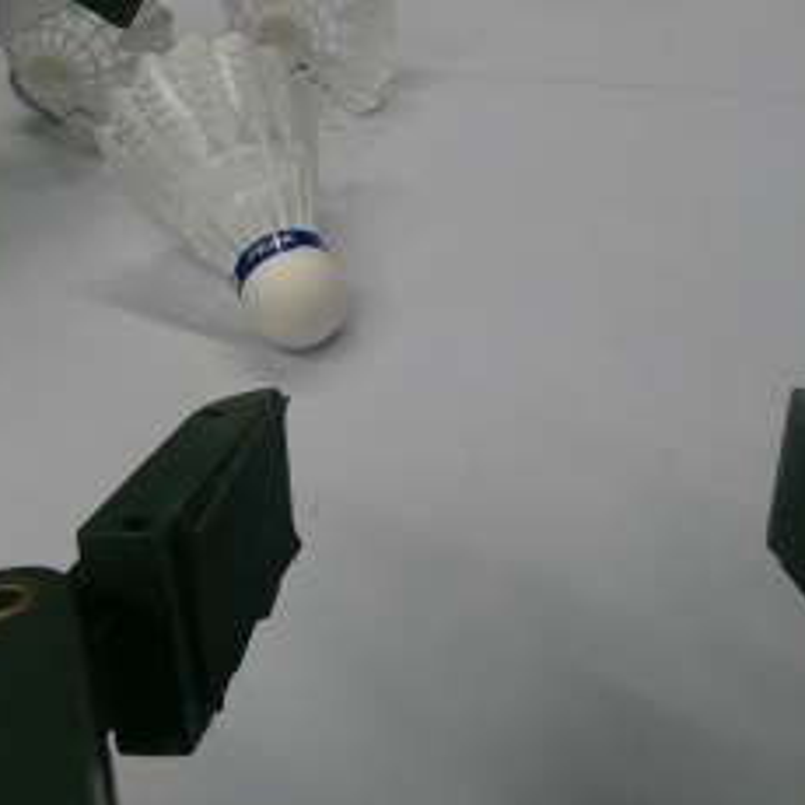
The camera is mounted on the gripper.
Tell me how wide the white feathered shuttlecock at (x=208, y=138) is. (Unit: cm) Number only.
5.0

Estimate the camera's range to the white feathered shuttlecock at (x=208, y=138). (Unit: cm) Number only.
18.9

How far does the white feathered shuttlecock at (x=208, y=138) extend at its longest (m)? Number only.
0.073

